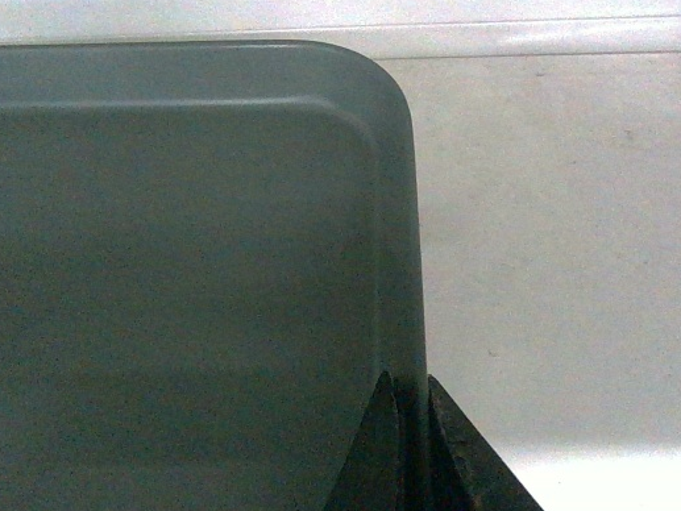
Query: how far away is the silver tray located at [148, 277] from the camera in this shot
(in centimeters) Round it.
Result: Around 13cm
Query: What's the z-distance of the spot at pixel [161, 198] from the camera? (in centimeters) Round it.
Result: Around 14cm
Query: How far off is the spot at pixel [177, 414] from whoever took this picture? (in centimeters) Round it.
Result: Around 11cm
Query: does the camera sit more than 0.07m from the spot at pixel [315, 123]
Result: Yes
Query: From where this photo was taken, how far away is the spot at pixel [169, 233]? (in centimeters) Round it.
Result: Around 13cm
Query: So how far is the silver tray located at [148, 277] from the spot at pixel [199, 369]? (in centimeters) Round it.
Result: Around 3cm
